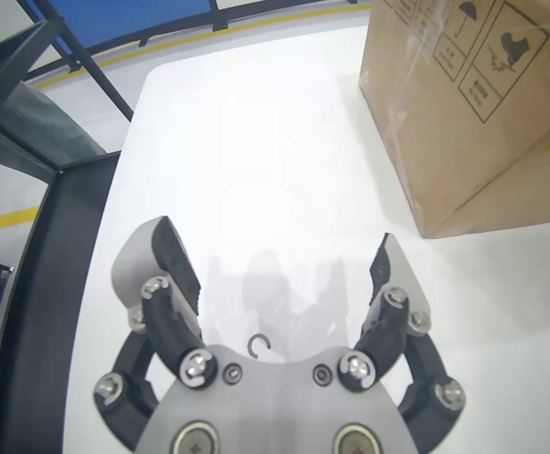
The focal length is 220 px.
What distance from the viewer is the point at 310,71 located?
317 mm

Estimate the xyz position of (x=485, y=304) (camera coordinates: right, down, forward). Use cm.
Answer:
(17.4, 6.5, 16.3)

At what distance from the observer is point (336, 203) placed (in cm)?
22.1

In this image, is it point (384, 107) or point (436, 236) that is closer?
point (436, 236)

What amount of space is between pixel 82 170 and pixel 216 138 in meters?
0.560

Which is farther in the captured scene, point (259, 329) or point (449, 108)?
point (259, 329)

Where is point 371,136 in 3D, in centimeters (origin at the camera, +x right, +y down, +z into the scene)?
(11.5, -10.8, 25.0)

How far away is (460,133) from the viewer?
0.128 m

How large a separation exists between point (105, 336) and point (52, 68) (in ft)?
9.393

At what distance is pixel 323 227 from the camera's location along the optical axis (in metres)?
0.212

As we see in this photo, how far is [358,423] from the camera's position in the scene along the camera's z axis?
1.85 inches

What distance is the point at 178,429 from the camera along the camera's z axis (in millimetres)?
47

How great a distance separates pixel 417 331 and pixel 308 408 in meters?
0.052

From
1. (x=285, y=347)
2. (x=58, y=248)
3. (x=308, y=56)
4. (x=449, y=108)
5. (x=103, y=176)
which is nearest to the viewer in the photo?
(x=449, y=108)

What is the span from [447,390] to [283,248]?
159 mm

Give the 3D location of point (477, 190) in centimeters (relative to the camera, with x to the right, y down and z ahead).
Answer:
(12.5, -2.2, 12.3)

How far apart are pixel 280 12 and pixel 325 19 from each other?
43.5 cm

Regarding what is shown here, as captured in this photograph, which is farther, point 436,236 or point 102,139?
point 102,139

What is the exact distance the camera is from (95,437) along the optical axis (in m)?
0.160

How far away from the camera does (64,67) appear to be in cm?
175.1

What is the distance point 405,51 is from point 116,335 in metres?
0.358

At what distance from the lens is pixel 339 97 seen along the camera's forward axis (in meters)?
0.285

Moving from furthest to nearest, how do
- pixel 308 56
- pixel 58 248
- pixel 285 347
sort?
pixel 58 248 → pixel 308 56 → pixel 285 347
